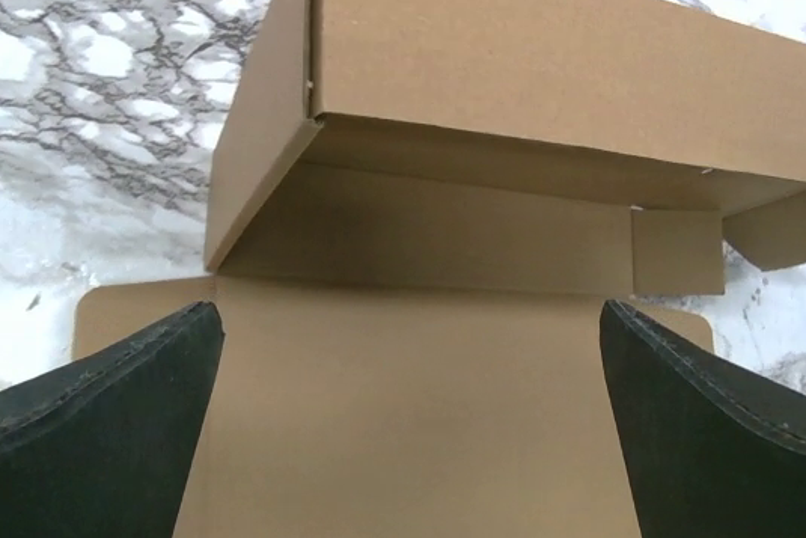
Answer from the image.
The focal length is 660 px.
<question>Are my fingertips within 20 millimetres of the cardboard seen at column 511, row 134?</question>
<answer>No.</answer>
